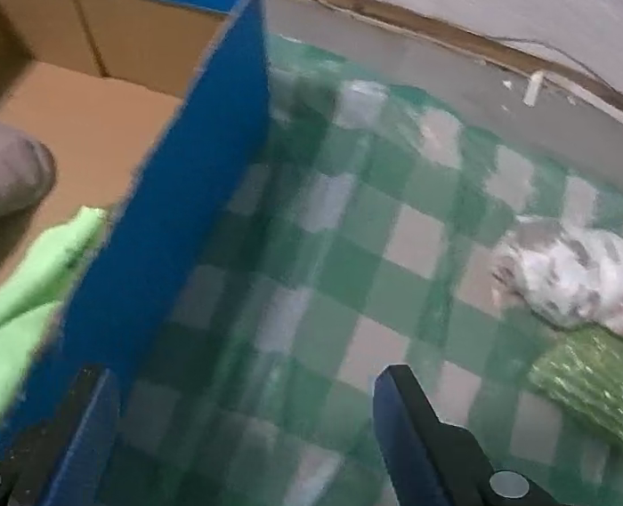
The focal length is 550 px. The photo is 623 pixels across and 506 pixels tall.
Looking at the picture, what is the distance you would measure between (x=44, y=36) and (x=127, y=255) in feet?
0.751

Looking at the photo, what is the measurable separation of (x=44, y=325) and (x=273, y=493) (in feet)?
0.441

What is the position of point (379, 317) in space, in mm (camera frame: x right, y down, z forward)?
(35, 33, 277)

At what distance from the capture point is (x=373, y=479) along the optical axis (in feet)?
0.820

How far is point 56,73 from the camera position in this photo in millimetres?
350

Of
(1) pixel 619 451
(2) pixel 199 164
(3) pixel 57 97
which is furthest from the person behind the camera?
(3) pixel 57 97

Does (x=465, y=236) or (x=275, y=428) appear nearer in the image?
(x=275, y=428)

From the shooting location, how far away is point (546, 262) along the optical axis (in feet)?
0.857

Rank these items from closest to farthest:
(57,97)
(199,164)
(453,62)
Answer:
(199,164), (57,97), (453,62)

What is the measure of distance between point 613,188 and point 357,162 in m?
0.167

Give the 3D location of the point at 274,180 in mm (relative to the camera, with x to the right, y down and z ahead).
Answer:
(-21, -41, 310)

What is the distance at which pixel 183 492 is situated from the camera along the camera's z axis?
0.772 feet

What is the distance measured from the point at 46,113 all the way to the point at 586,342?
0.369 meters

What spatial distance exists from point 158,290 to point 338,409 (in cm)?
10.3

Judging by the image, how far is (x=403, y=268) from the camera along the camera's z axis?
0.290 metres

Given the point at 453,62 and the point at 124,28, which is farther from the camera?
the point at 453,62

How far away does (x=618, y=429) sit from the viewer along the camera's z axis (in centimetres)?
25.9

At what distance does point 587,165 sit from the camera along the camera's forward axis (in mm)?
787

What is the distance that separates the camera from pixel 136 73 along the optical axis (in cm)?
33.2

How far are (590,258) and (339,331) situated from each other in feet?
0.445

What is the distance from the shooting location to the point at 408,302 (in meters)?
0.284

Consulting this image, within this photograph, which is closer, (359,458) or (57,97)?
(359,458)

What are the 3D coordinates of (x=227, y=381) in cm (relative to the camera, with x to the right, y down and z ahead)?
(-4.0, 6.2, 25.8)
